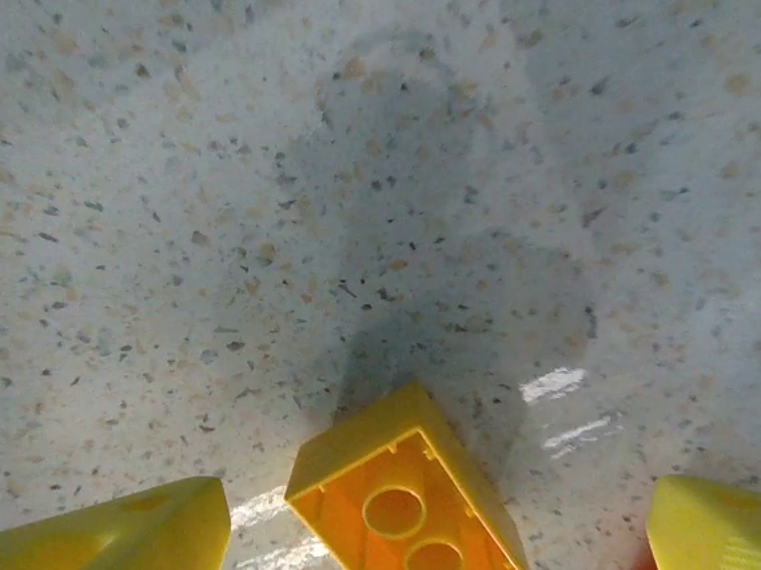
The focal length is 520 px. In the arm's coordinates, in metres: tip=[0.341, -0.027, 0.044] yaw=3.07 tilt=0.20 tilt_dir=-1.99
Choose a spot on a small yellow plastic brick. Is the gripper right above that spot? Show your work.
Small yellow plastic brick: at (401, 514)
Spot straight below the gripper: (432, 463)
Gap right in the picture ≈ -0.006 m
Gap up in the picture ≈ -0.011 m
Picture right, in the arm's axes = (cos(yaw), sin(yaw)) = (cos(3.07), sin(3.07)) = (-0.997, 0.072)
Picture up, in the arm's axes = (-sin(yaw), cos(yaw)) = (-0.072, -0.997)
Move = gap right × picture right + gap up × picture up = -0.006 × (-0.997, 0.072) + (-0.011) × (-0.072, -0.997) = (0.007, 0.011) m
Goal = tip + move = (0.341, -0.027) + (0.007, 0.011) = (0.348, -0.016) m
Length of the move = √(0.007² + 0.011²) = 0.013 m
Lined up (within 0.02 m)? 0.013 < 0.02, so yes
